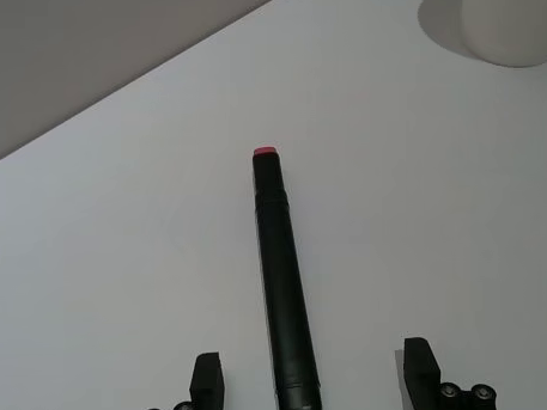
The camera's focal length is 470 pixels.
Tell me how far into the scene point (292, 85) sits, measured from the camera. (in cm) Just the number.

27.6

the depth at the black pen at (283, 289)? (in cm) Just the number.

18.2

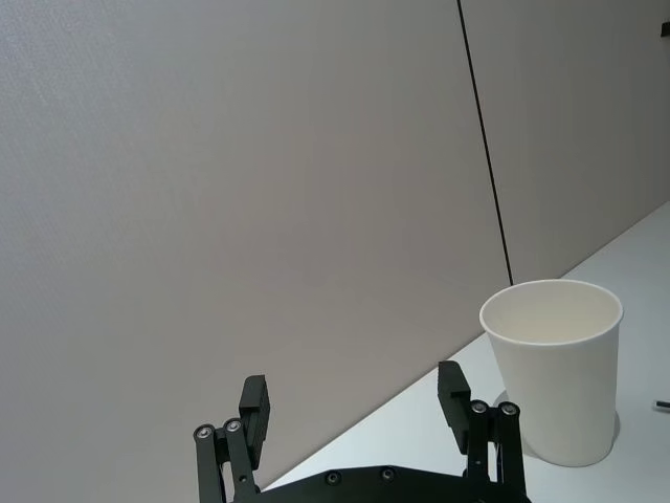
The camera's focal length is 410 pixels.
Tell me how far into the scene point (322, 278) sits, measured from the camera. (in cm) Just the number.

36.0

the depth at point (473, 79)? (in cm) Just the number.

42.5

